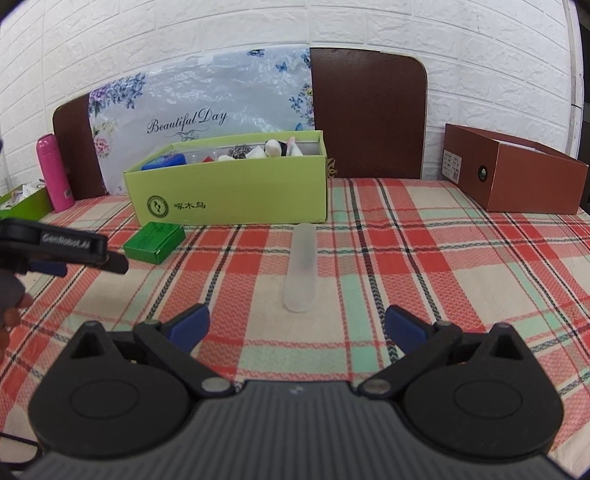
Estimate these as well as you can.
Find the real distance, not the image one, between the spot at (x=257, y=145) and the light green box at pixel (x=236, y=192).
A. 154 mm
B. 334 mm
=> A.
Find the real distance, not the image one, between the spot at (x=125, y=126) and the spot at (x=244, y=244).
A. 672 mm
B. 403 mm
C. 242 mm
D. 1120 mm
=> B.
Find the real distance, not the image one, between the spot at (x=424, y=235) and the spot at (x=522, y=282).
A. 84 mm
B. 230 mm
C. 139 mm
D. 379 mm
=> C.
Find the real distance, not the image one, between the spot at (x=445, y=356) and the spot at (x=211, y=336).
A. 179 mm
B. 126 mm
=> A.
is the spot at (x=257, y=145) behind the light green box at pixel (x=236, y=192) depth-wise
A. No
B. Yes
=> B.
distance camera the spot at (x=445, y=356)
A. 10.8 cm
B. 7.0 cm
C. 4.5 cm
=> B.
